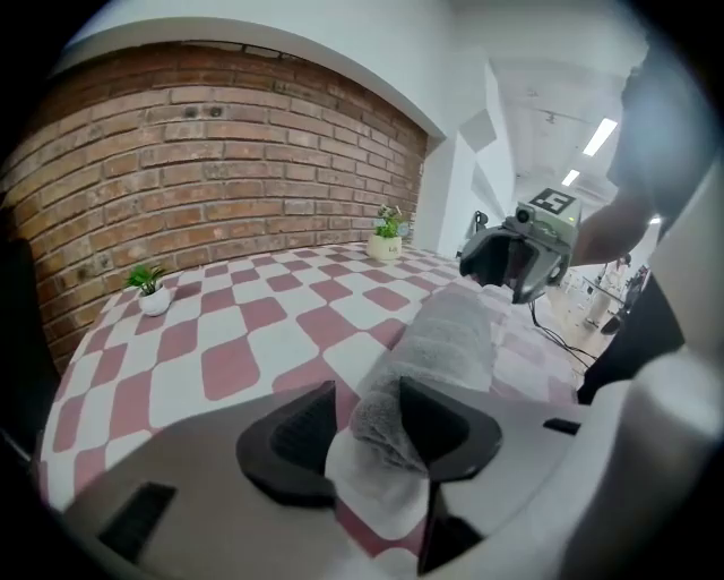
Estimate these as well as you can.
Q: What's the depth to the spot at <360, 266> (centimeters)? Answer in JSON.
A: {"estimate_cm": 48.6}
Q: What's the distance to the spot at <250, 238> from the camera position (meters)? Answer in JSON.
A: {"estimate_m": 0.476}
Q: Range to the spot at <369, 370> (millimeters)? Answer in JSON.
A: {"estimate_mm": 183}
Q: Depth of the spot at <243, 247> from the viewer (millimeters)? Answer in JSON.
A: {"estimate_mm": 471}
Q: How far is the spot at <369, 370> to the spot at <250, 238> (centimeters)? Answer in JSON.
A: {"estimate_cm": 54.5}
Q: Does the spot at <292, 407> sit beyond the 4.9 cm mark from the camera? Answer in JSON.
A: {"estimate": true}
